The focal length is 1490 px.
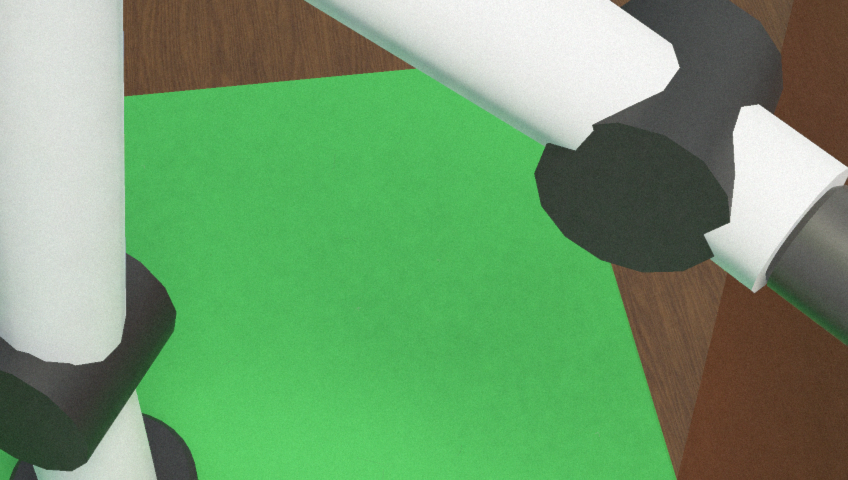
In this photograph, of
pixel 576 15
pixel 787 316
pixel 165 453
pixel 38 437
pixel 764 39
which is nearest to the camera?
pixel 576 15

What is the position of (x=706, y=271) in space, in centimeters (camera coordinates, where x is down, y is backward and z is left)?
(4.3, -203.3, -38.5)

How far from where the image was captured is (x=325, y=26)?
93.23 inches

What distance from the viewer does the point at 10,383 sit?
687 mm

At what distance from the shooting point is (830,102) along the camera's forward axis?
1080 mm

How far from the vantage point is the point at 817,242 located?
1.855 feet

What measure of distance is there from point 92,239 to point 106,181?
0.105ft

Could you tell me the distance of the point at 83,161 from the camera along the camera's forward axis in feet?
1.935

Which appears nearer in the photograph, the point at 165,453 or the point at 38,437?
the point at 38,437

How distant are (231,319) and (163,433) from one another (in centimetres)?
11.9

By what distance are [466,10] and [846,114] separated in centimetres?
60.0

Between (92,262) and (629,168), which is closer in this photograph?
(629,168)

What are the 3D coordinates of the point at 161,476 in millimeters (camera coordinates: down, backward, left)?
(132, -832, 147)

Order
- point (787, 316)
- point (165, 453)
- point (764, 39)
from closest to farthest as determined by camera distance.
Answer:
point (764, 39) < point (165, 453) < point (787, 316)

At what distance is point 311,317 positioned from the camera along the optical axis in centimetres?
95.2

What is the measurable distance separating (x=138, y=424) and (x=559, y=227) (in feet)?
0.927

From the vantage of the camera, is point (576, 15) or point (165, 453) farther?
point (165, 453)

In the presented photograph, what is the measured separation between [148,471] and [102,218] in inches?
9.00

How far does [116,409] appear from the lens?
72.5 centimetres

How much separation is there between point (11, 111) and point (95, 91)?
0.032 metres

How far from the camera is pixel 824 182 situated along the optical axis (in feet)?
1.865

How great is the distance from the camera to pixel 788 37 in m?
1.150

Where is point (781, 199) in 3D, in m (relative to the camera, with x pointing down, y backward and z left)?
(-0.015, -0.566, -0.136)
